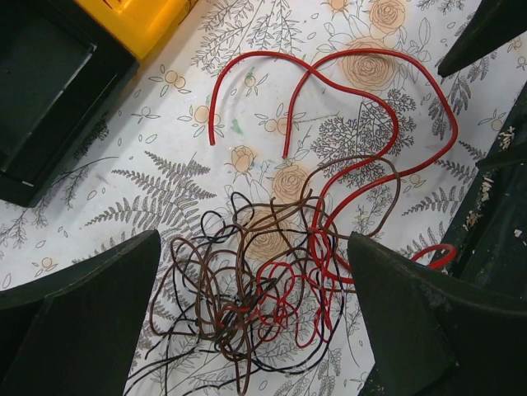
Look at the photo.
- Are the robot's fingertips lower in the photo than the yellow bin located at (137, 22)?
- Yes.
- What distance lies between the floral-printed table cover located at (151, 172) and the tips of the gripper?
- 0.120 m.
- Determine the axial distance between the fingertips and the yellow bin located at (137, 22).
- 0.129 m.
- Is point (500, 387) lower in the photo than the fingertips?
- Yes.
